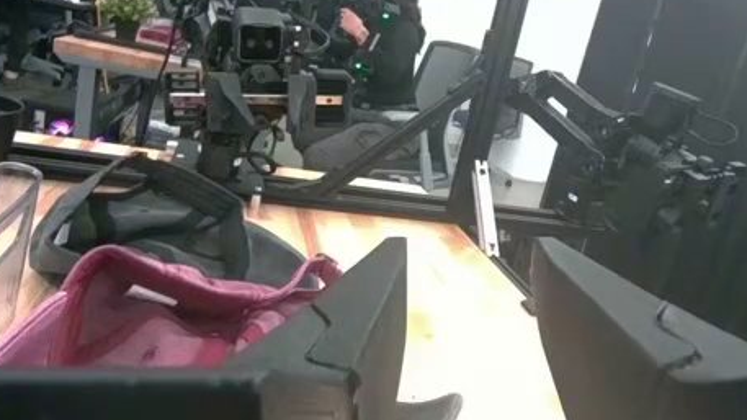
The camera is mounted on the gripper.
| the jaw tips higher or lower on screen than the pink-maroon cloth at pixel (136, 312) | higher |
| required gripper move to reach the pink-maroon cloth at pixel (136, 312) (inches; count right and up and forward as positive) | (-7.9, -5.9, +7.7) |
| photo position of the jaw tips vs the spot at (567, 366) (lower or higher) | higher |
